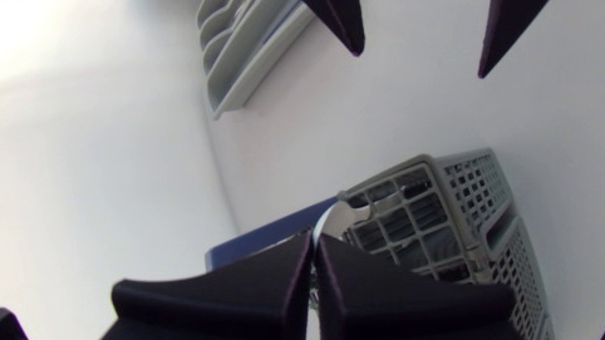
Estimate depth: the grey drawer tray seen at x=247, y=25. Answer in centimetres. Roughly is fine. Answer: It's 40cm away.
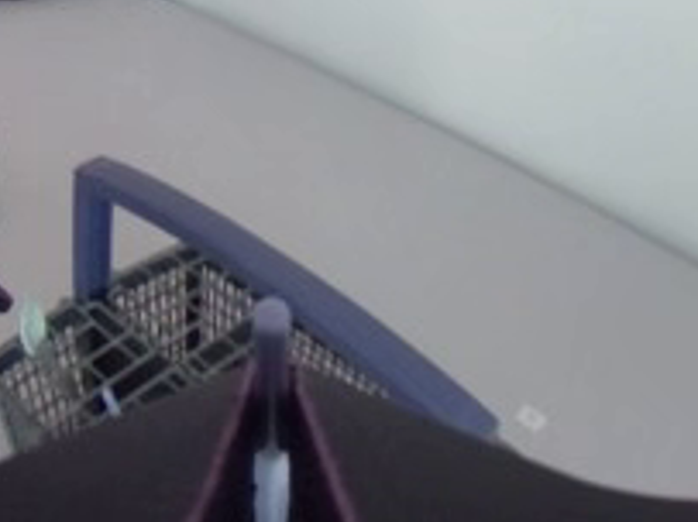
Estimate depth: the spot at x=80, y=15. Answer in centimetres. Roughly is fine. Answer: It's 91cm away.
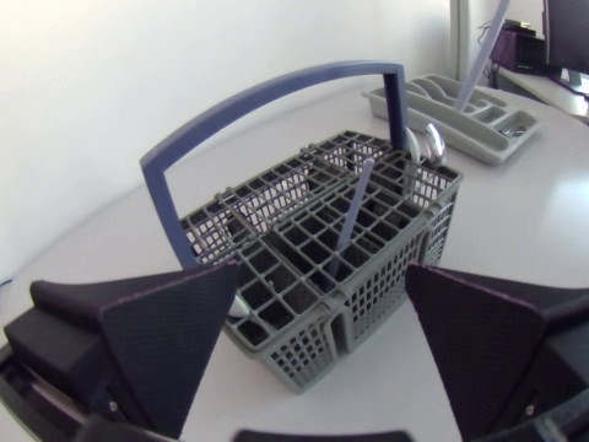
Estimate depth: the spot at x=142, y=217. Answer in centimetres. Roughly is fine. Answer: It's 47cm away.
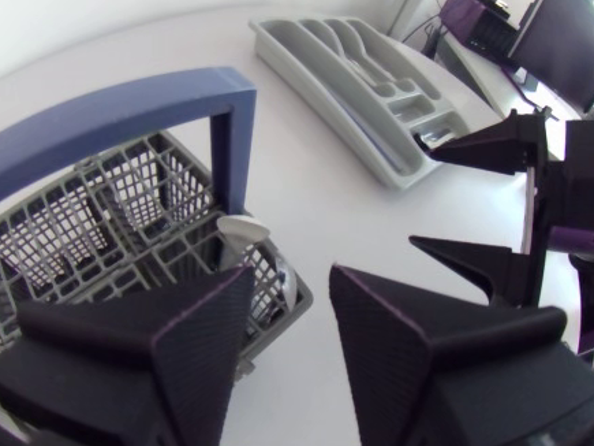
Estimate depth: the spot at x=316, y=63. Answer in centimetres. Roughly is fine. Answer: It's 46cm away.
